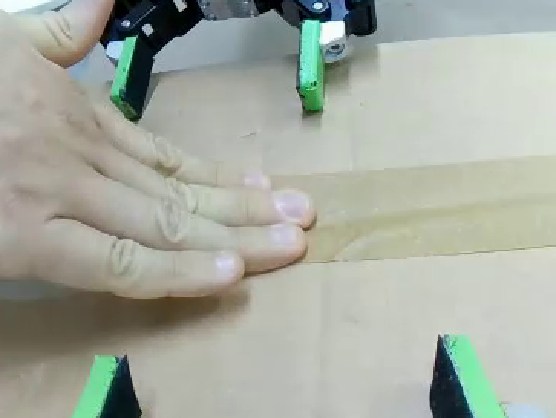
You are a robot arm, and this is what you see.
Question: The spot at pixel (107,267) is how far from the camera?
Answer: I'd estimate 17.3 cm.

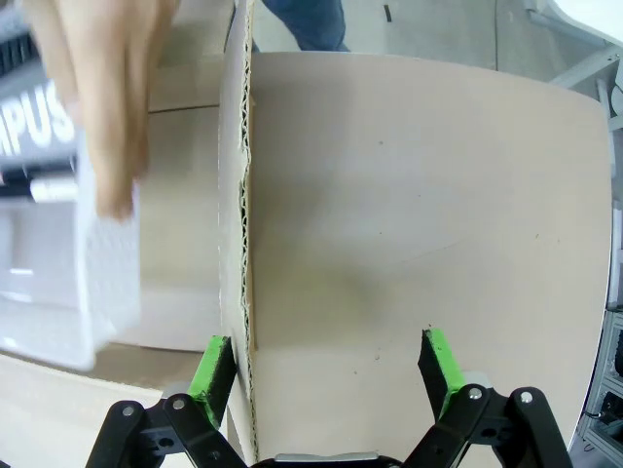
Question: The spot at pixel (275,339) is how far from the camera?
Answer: I'd estimate 33.0 cm.

